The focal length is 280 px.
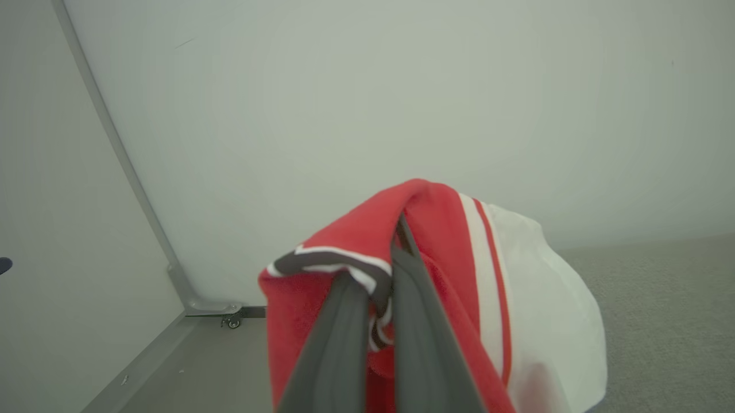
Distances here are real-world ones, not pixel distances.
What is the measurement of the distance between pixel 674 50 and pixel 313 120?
2.361 feet

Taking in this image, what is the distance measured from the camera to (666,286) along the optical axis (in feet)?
1.120

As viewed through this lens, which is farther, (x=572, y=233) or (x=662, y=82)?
(x=572, y=233)

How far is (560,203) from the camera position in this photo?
0.648 m

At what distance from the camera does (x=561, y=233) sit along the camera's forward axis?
67.8 cm

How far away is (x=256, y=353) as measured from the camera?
0.879 m

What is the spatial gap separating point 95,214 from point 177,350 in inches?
19.63

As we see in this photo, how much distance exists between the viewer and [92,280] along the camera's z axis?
0.737 meters

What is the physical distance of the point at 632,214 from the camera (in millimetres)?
621

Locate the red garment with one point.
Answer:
[428, 209]

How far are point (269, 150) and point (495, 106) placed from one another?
557 millimetres

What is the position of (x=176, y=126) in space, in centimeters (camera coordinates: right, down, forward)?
(-54.3, -28.8, 78.6)

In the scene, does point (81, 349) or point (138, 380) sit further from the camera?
point (138, 380)

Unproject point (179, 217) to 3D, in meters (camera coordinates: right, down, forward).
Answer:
(-0.621, -0.037, 0.917)

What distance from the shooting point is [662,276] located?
0.360 metres

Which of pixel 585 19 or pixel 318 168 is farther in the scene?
pixel 318 168

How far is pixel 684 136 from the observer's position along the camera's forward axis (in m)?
0.528

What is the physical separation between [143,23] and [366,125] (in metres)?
0.615
